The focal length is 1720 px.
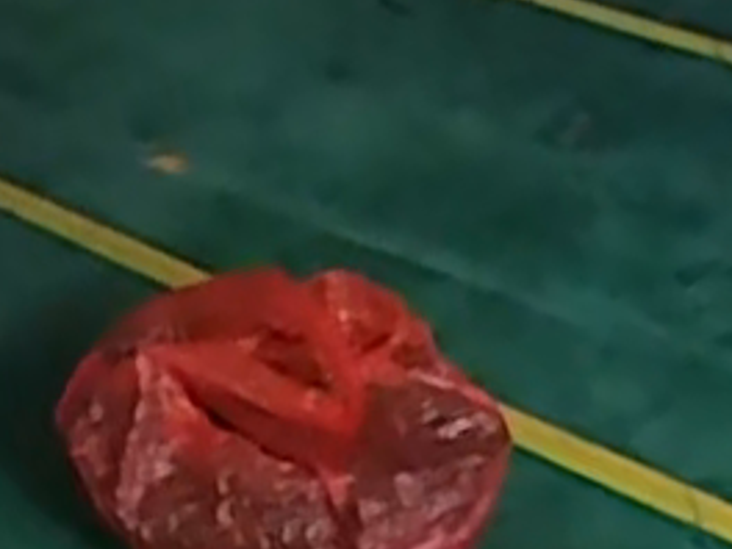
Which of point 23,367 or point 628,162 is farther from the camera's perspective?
point 628,162

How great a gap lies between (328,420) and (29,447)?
41.6 cm

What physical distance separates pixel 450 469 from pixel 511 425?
0.371ft

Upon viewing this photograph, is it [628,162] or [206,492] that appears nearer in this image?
[206,492]

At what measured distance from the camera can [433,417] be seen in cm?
168.5

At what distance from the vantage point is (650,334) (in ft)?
6.205

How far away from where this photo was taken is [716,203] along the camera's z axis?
2.090m

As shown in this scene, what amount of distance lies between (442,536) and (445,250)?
465mm

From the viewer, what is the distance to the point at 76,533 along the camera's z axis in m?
1.749

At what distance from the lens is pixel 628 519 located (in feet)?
5.517

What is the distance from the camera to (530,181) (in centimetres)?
213.6

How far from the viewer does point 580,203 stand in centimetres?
209.6

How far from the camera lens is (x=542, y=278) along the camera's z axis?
1.983 m

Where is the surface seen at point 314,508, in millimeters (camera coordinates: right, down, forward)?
(-47, 214, 1579)

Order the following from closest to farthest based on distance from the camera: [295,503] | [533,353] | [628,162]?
[295,503] → [533,353] → [628,162]

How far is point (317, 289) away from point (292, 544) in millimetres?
265

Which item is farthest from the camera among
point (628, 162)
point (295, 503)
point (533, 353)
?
point (628, 162)

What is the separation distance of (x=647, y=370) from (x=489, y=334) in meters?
0.171

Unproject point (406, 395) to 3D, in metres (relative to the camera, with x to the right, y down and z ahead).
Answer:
(0.039, 0.118, 1.689)

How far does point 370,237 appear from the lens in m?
2.025

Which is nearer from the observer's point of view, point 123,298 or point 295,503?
point 295,503

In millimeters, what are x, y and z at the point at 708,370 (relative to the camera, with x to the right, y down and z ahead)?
(360, 100, 1840)

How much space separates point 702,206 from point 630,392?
0.350m
